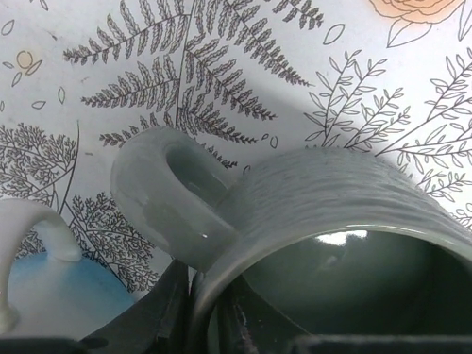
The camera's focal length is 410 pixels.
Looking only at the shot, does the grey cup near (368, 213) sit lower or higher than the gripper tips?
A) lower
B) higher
B)
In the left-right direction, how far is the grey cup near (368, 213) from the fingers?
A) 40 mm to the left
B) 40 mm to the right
B)
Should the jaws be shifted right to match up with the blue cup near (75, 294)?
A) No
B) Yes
A)
